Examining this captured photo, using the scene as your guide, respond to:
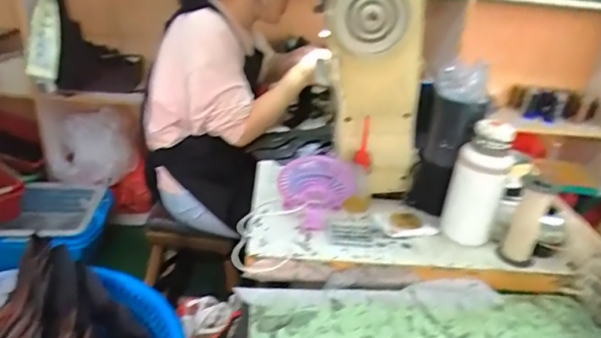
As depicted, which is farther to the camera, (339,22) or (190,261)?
(190,261)

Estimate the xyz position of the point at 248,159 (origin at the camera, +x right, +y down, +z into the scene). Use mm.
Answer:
(-138, -25, 1186)

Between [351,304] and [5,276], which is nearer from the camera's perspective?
[351,304]

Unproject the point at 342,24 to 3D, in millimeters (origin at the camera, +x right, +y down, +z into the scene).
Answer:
(61, -211, 655)

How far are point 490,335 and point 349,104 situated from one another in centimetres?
42.0

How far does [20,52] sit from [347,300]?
175.1 centimetres

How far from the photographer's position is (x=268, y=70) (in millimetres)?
1392

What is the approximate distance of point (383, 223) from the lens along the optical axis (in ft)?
2.65

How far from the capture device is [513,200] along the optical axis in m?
0.78

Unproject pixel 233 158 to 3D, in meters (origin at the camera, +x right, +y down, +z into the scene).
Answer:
(-0.174, -0.028, 1.161)

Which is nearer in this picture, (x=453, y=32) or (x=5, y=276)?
(x=5, y=276)

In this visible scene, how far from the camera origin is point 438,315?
2.164ft

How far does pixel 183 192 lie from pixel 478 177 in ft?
2.63

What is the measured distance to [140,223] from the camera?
2192 mm

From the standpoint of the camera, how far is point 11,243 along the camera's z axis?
1.71 m

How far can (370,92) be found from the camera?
77.4cm

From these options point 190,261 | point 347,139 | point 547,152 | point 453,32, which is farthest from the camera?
point 547,152

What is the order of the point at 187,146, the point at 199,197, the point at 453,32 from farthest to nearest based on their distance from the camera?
the point at 453,32 → the point at 199,197 → the point at 187,146

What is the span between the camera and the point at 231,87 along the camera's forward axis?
106.8cm

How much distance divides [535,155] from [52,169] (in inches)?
88.61

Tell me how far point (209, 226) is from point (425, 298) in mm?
692

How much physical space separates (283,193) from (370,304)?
9.90 inches

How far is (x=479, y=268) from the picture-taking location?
0.74m
